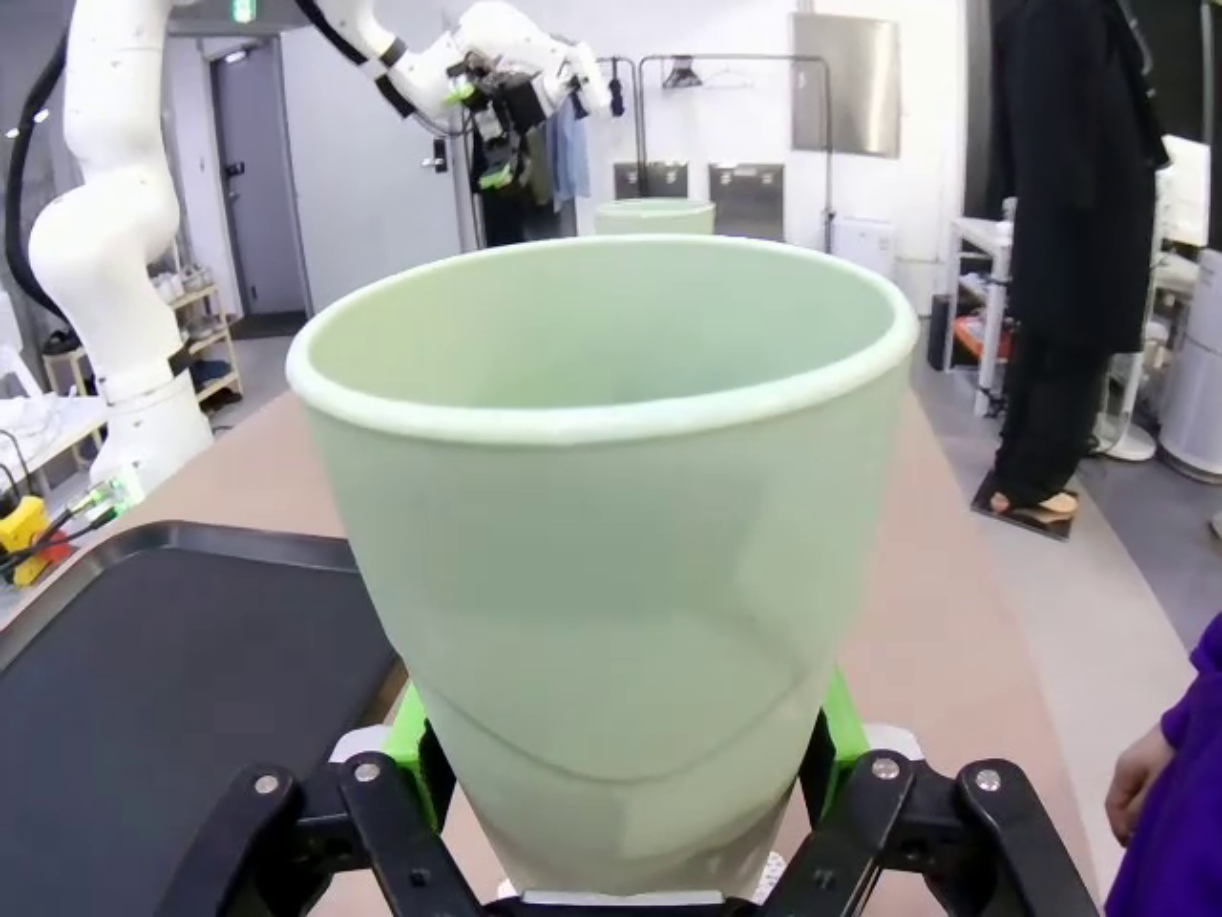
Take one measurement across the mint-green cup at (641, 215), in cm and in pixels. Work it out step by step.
Actual size ≈ 8.1 cm
Opposite edges: (596, 215), (715, 215)
Size in pixels = 715 − 596 = 119 px
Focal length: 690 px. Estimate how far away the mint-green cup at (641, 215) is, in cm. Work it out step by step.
Distance from the camera = focal length × actual size ÷ size in pixels = 690 × 8.1 ÷ 119 = 47.0 cm
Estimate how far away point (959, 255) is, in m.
2.83
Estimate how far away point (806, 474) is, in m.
0.06
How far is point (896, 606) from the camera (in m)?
0.32
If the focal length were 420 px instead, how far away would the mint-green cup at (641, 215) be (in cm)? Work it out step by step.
Distance from the camera = focal length × actual size ÷ size in pixels = 420 × 8.1 ÷ 119 = 28.6 cm
